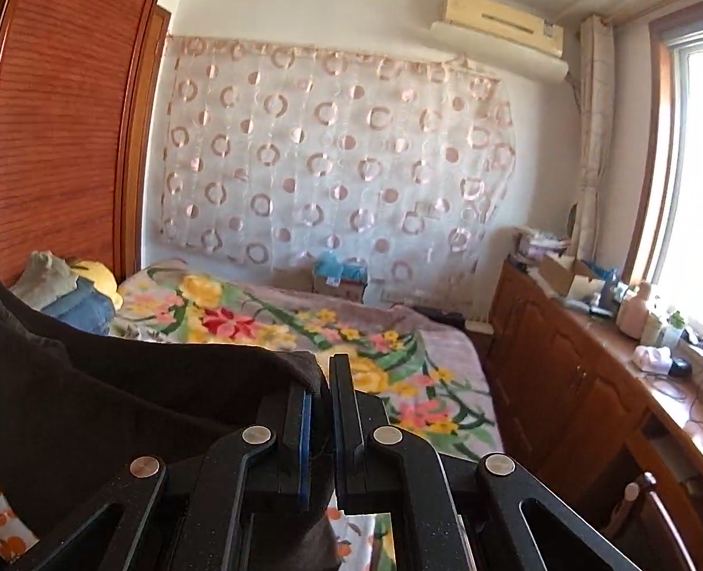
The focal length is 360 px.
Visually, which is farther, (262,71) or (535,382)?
(262,71)

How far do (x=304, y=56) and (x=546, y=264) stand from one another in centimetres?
192.6

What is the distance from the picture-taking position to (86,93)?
2.905 feet

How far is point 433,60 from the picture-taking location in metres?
1.95

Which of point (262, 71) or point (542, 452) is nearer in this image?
point (542, 452)

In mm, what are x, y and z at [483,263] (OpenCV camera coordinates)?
(890, -140, 2305)

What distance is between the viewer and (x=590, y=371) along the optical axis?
46.42 inches

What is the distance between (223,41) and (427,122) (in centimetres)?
148.8

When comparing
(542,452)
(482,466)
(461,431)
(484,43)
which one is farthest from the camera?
(484,43)

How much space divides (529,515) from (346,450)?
0.04 metres

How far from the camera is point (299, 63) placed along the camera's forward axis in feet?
6.45

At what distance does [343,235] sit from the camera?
90.65 inches

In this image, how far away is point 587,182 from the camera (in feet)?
5.80

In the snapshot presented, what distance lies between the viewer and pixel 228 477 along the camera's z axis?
2.41 inches

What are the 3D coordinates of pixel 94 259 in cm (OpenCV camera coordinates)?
(-103.5, -9.8, 118.8)

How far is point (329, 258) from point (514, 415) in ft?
4.84

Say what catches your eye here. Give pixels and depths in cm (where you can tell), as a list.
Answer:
- ribbed wooden wardrobe (57,136): 82.4 cm
- pants (100,401)
- floral blanket (299,324): 137.0 cm

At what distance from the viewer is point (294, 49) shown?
6.360 feet
